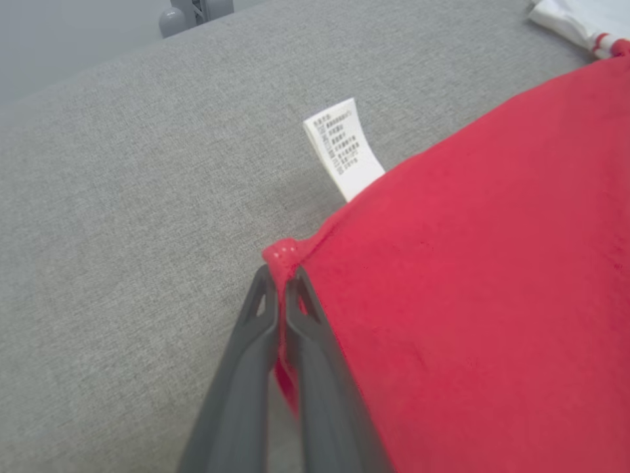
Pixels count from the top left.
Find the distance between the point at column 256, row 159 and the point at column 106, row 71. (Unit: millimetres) Best guess: 139 millimetres.
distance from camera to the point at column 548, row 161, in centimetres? Depth: 16 centimetres.
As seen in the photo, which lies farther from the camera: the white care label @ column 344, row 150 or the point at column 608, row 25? The point at column 608, row 25 is deeper.
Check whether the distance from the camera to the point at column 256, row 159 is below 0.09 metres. no
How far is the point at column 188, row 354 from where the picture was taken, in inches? It's roughly 5 inches from the lens.
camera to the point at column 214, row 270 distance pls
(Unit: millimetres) Somewhere near 142 millimetres.
